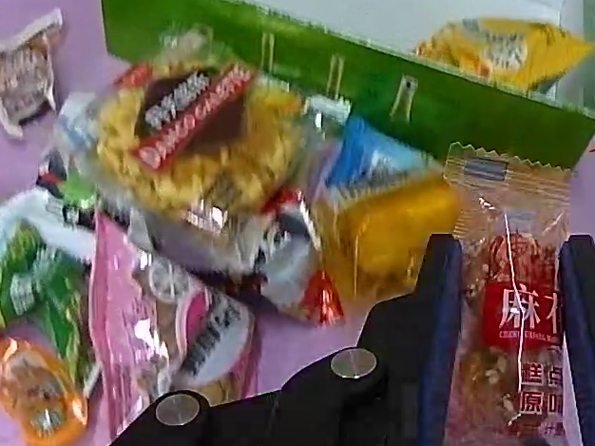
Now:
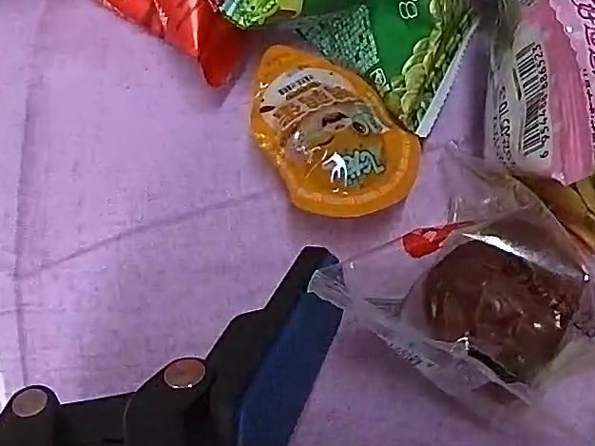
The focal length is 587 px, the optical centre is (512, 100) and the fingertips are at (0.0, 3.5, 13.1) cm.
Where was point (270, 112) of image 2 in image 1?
[6, 387]
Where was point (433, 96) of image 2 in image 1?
[92, 365]
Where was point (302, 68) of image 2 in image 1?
[21, 353]
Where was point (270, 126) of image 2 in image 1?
[6, 396]
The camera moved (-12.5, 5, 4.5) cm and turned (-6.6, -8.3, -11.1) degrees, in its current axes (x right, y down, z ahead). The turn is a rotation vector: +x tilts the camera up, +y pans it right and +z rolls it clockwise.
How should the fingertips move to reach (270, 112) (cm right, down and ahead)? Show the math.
In image 1: (6, 387)
Lens distortion: too large to triangulate
Estimated depth ~ 12.5 cm
Right of the camera ~ -5.5 cm
Down from the camera ~ 0.3 cm
From the fingertips = (right, down, depth) - fingertips = (-5.5, 0.3, 12.5) - (0.0, 3.5, 13.1) = (-5.5, -3.2, -0.6) cm
Between the fingers? no
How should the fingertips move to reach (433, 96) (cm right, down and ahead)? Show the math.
In image 1: (92, 365)
Lens distortion: too large to triangulate
Estimated depth ~ 14.4 cm
Right of the camera = (x - centre x) * depth / focal length = (433 - 512) * 14.4 / 587 = -1.9 cm
Down from the camera = (y - centre y) * depth / focal length = (96 - 100) * 14.4 / 587 = -0.1 cm
From the fingertips = (right, down, depth) - fingertips = (-1.9, -0.1, 14.4) - (0.0, 3.5, 13.1) = (-1.9, -3.6, 1.3) cm
Between the fingers? no
